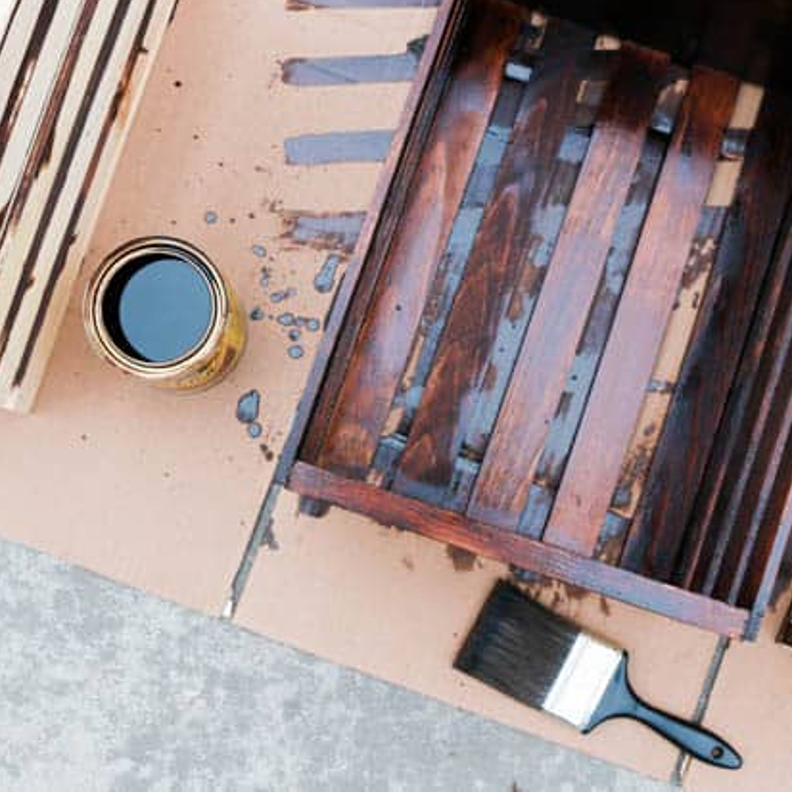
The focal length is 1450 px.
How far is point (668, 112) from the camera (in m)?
1.162
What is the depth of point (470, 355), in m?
1.156
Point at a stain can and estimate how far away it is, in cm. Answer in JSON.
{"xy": [163, 315], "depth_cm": 113.6}
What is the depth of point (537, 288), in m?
1.159
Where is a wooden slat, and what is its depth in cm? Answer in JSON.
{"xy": [775, 351], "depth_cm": 103.6}
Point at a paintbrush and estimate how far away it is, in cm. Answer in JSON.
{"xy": [570, 674], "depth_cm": 117.7}
